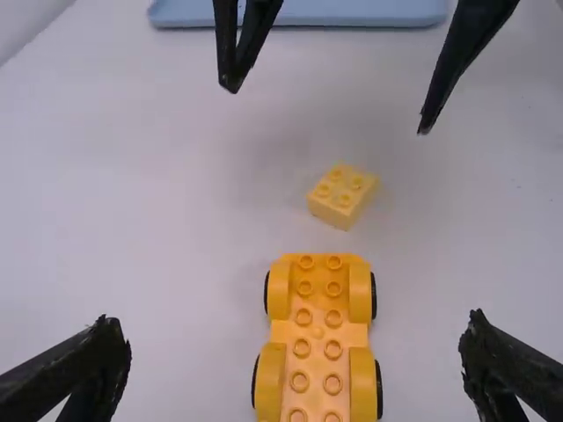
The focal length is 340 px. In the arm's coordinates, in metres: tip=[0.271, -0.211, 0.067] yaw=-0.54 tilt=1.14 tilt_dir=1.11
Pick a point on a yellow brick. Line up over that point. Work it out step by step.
Yellow brick: pixel (342, 196)
Where the gripper would land: (320, 398)
Offset right in the picture ≈ 0.021 m
Offset up in the picture ≈ 0.118 m
Picture right, in the arm's axes = (cos(yaw), sin(yaw)) = (cos(-0.54), sin(-0.54)) = (0.858, -0.514)
Picture up, in the arm's axes = (-sin(yaw), cos(yaw)) = (0.514, 0.858)
Move = offset right · picture right + offset up · picture up = 0.021 · (0.858, -0.514) + 0.118 · (0.514, 0.858) = (0.079, 0.090) m
Target = tip + move = (0.271, -0.211) + (0.079, 0.090) = (0.350, -0.121) m
Distance to move = √(0.079² + 0.090²) = 0.120 m
Already lined up (within 0.02 m)? 0.120 ≥ 0.02, so no
